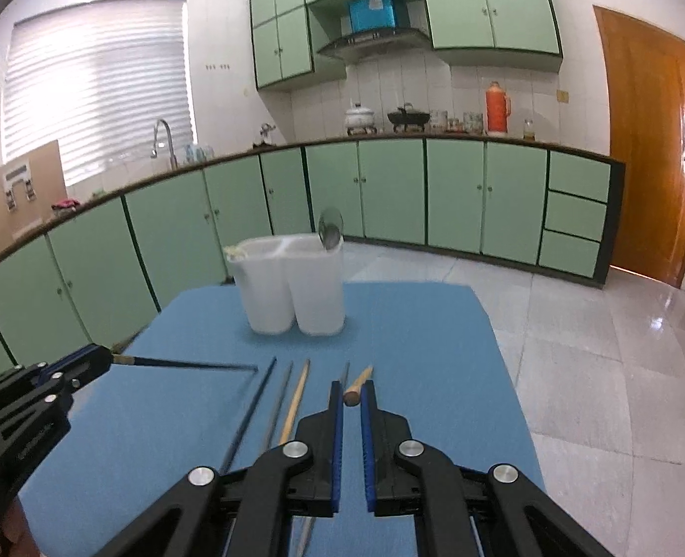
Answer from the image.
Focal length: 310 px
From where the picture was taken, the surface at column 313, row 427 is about 8.6 cm away.
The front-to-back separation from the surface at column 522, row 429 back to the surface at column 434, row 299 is 24.2 cm.
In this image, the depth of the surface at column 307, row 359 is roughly 37.2 cm.
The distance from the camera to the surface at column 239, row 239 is 182.4 cm.
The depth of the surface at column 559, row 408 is 74.6 cm.
